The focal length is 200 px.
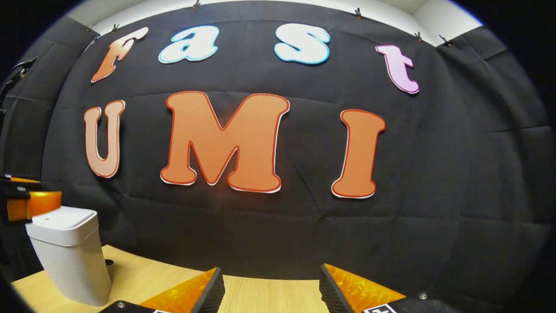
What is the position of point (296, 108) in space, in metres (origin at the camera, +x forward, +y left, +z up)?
(0.538, -0.053, 0.156)

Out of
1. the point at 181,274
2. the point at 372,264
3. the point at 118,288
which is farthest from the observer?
the point at 372,264

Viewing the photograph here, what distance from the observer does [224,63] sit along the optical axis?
1.788 ft

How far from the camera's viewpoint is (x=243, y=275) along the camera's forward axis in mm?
569

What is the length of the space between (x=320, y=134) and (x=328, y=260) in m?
0.472

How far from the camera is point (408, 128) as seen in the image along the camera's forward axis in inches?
22.55

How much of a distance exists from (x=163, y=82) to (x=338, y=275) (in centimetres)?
70.8

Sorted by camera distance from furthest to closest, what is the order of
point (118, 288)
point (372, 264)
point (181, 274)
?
point (372, 264) → point (181, 274) → point (118, 288)

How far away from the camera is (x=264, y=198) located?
0.539 meters

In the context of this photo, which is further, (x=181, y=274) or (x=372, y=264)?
(x=372, y=264)

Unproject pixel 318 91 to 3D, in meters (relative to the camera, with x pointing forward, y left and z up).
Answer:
(0.549, -0.124, 0.222)

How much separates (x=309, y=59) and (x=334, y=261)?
2.502 ft

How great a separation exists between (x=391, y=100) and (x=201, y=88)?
61.6 cm

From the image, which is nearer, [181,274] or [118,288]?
[118,288]

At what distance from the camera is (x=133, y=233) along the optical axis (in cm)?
52.9

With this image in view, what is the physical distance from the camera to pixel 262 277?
57.4 cm

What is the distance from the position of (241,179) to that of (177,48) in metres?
0.598

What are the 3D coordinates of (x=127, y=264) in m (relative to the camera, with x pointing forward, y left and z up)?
(0.463, 0.567, -0.440)

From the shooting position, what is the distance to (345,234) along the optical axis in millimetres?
560

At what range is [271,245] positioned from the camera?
0.555 metres

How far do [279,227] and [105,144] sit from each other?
694 mm

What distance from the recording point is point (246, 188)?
1.738 feet
